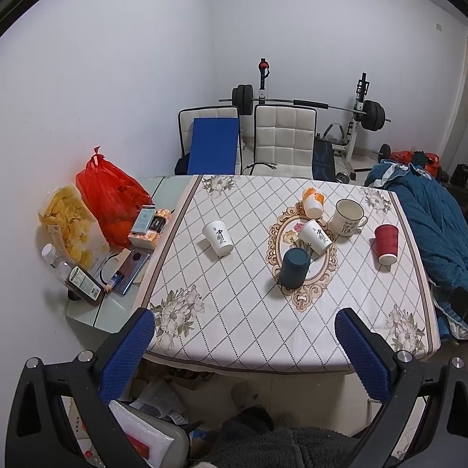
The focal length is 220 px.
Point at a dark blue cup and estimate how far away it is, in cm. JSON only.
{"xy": [294, 268], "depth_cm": 49.5}
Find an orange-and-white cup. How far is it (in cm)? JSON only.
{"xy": [313, 202], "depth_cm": 66.7}
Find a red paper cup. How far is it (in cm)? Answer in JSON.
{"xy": [386, 244], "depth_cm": 55.8}
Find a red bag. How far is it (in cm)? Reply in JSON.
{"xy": [109, 196], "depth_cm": 59.2}
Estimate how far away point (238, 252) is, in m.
0.638
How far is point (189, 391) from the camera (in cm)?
95.3
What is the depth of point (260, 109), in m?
1.174
